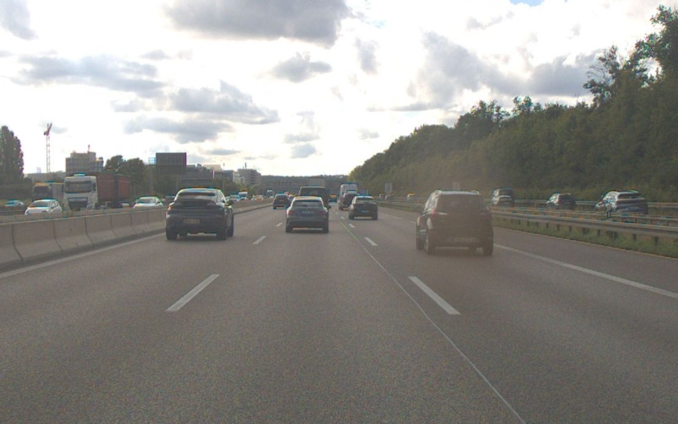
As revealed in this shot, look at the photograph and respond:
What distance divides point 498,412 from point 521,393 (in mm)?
719

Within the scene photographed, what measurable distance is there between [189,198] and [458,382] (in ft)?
78.6

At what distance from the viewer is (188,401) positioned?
745 centimetres

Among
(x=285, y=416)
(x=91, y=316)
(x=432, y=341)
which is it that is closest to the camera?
(x=285, y=416)

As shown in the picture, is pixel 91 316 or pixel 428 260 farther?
pixel 428 260

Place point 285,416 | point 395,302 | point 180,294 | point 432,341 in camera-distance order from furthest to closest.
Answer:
point 180,294 → point 395,302 → point 432,341 → point 285,416

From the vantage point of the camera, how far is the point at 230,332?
11.2 metres

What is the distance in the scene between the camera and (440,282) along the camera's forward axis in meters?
17.9

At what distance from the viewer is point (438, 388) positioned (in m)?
8.05

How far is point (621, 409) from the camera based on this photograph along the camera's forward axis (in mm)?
7176

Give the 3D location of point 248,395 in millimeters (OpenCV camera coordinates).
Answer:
(-706, 1352, 7791)

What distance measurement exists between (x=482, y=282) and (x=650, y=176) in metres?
59.7

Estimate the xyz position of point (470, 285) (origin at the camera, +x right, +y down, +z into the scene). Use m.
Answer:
(2.25, 1.20, 17.21)

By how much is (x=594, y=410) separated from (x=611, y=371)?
1769 mm

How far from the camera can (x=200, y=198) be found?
31333 mm

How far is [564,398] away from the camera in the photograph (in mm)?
7652

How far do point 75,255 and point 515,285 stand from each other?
11.8 meters

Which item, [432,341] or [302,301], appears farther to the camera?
[302,301]

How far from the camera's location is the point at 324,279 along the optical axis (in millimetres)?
18196

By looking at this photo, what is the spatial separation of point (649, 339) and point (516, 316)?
2.49m

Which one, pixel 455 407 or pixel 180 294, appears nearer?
pixel 455 407

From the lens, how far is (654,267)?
2199 centimetres

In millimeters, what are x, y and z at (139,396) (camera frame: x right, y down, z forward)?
(-1511, 1335, 7616)
